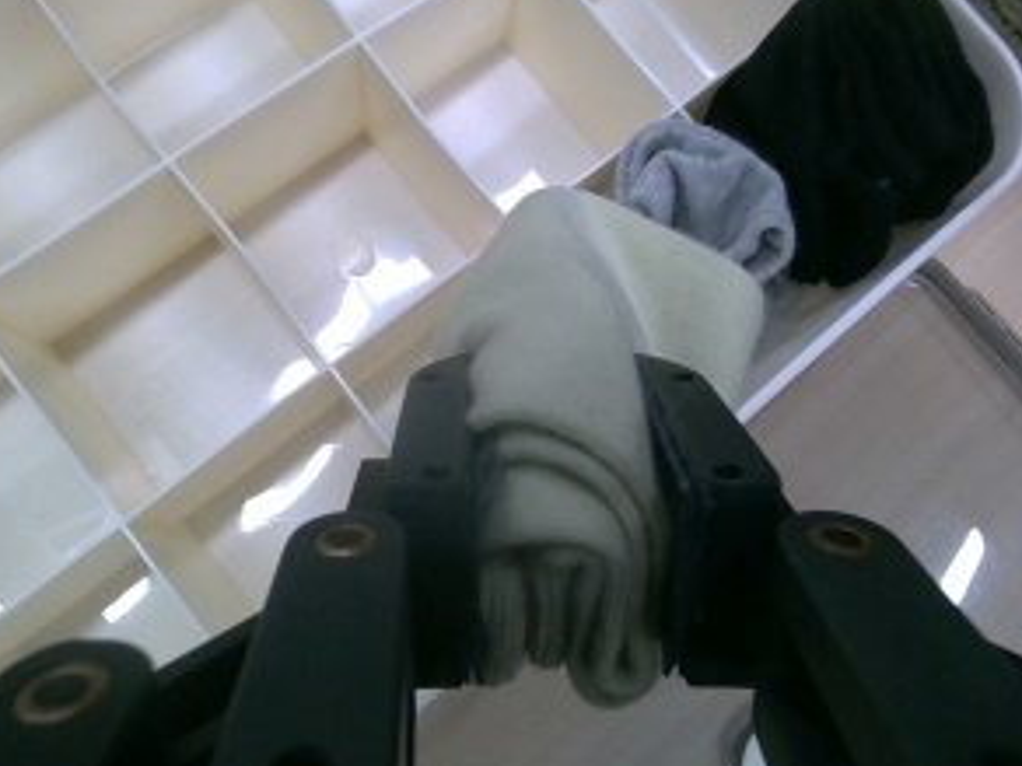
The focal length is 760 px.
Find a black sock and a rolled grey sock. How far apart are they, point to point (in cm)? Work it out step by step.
Black sock: pixel (855, 110), depth ≈ 17.5 cm
Rolled grey sock: pixel (708, 197), depth ≈ 18.2 cm
Offset across the image ≈ 3.8 cm
Depth offset = 18.2 - 17.5 = 0.7 cm
Straight-line distance = √(offset across the image² + depth offset²) = √(3.8² + 0.7²) = 3.9 cm
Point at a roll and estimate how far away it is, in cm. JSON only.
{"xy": [579, 424], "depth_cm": 8.9}
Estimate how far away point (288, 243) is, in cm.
22.8
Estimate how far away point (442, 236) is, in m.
0.234
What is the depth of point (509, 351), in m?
0.101
